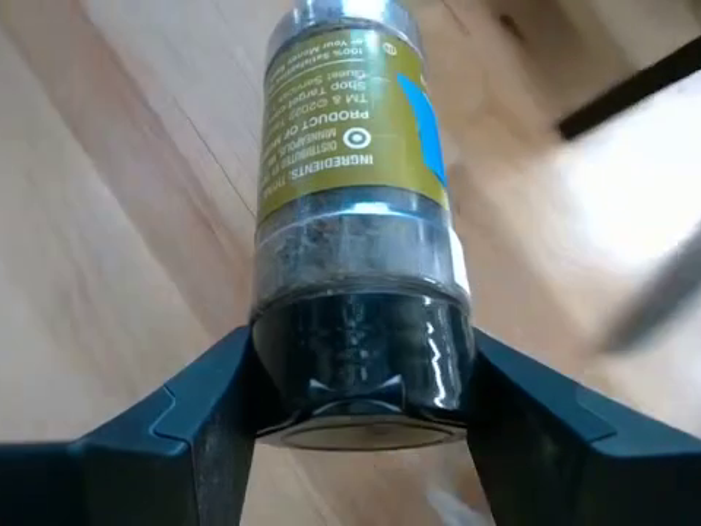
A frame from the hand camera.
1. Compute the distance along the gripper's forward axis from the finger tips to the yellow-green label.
0.6 cm
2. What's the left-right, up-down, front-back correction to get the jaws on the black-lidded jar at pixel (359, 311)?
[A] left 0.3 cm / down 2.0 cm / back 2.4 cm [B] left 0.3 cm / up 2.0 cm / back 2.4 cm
B
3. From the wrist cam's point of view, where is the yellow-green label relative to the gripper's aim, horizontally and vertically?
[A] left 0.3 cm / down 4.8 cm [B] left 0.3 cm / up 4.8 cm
B
